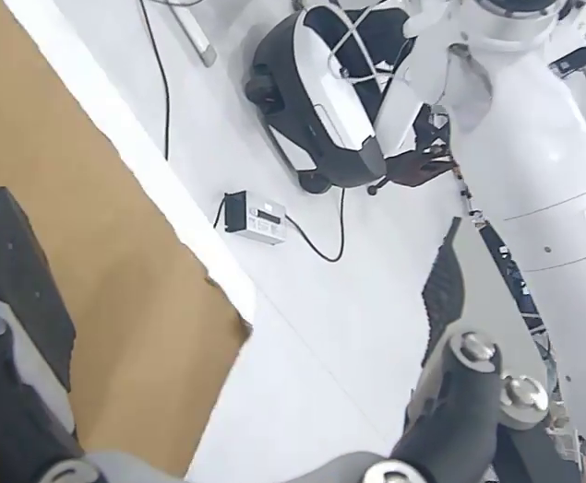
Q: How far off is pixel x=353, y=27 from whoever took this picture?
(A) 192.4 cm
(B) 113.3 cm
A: A
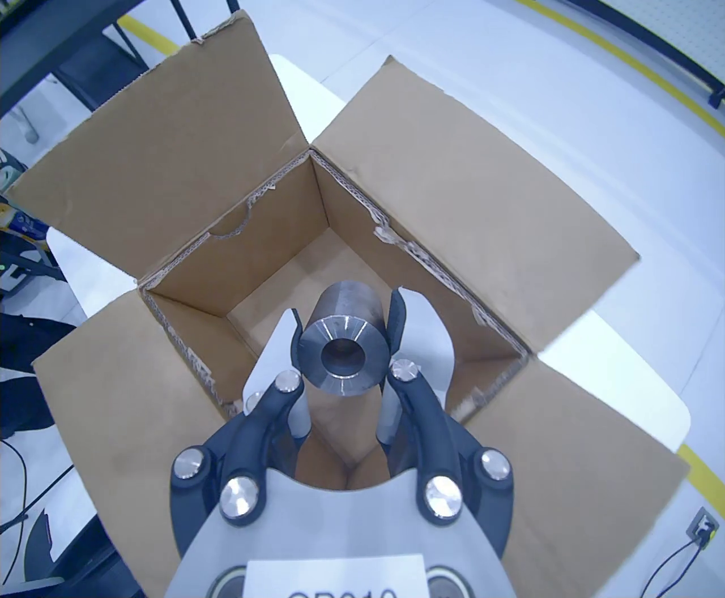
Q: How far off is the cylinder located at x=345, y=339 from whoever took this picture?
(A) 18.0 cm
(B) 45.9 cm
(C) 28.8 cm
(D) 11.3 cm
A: D
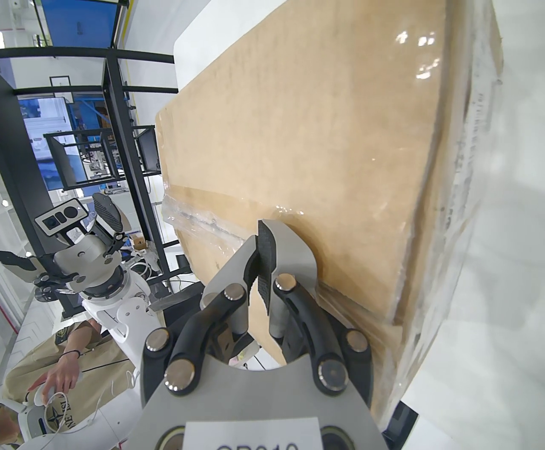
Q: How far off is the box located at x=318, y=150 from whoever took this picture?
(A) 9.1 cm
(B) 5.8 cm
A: A
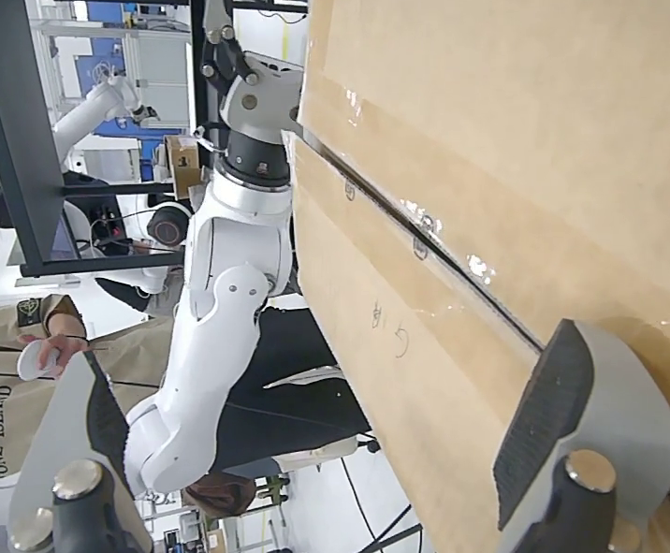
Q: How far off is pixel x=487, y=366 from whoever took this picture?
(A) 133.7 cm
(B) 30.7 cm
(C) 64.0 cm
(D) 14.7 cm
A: D
